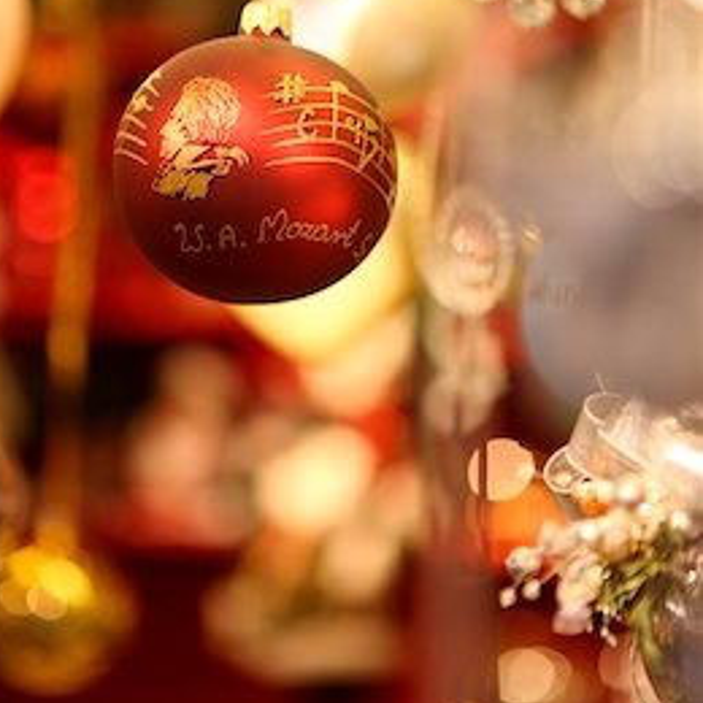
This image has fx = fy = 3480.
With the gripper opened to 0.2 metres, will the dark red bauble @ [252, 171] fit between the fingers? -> Yes.
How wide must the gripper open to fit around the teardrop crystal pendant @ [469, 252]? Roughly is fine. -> 0.03 metres.
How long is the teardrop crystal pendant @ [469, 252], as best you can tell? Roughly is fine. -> 0.04 metres.
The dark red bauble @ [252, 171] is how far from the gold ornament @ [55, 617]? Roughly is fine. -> 0.56 metres.
